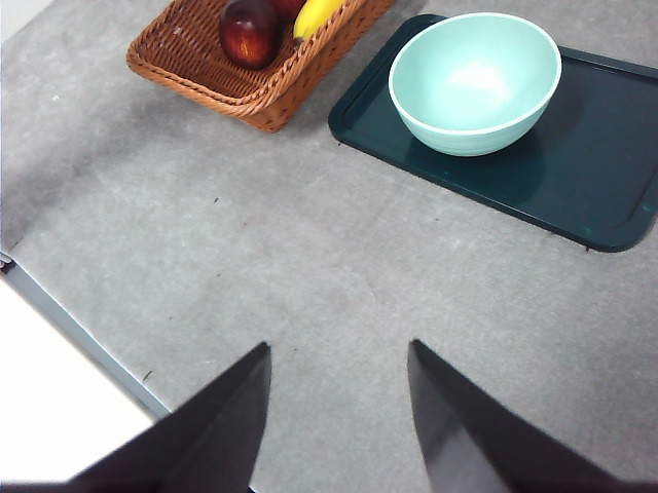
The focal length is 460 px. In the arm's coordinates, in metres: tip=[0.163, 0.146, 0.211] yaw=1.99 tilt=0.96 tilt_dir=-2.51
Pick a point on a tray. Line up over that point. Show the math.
Tray: at (586, 154)
Spot straight below the gripper: (430, 457)
Gap right in the picture ≈ 0.137 m
Gap up in the picture ≈ 0.201 m
Picture right, in the arm's axes = (cos(yaw), sin(yaw)) = (cos(1.99), sin(1.99)) = (-0.407, 0.913)
Picture up, in the arm's axes = (-sin(yaw), cos(yaw)) = (-0.913, -0.407)
Move = gap right × picture right + gap up × picture up = 0.137 × (-0.407, 0.913) + 0.201 × (-0.913, -0.407) = (-0.239, 0.043) m
New position = tip + move = (0.163, 0.146) + (-0.239, 0.043) = (-0.076, 0.189) m
Length of the move = √((-0.239)² + 0.043²) = 0.243 m
Already lined up (within 0.02 m)? 0.243 ≥ 0.02, so no
